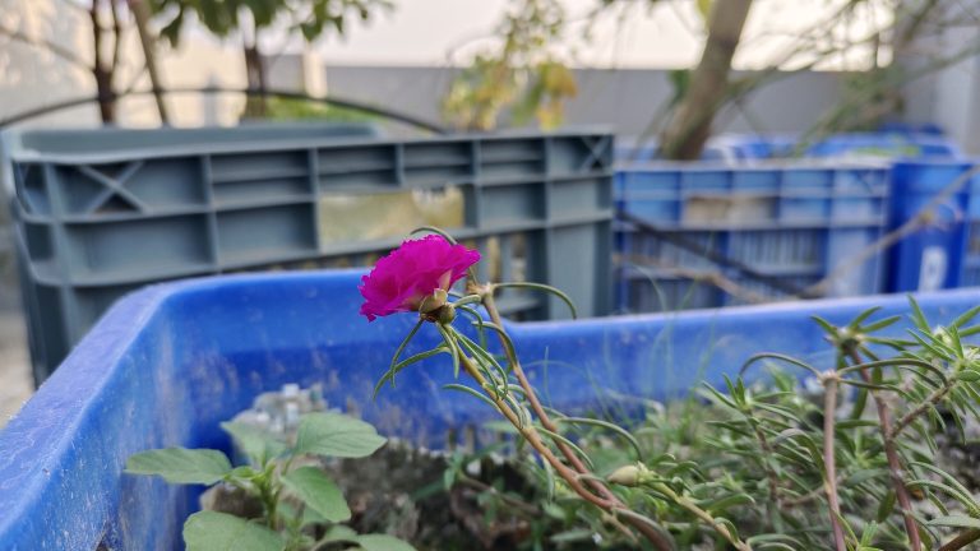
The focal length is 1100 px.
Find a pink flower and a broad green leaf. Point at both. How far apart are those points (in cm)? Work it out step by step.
Pink flower: pixel (414, 274), depth ≈ 34.3 cm
Broad green leaf: pixel (181, 464), depth ≈ 38.4 cm
Gap across the image ≈ 10.7 cm
Depth gap = 38.4 - 34.3 = 4.1 cm
Straight-line distance = √(gap across the image² + depth gap²) = √(10.7² + 4.1²) = 11.5 cm
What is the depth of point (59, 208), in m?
0.542
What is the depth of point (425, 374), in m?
0.477
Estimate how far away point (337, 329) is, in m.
0.478
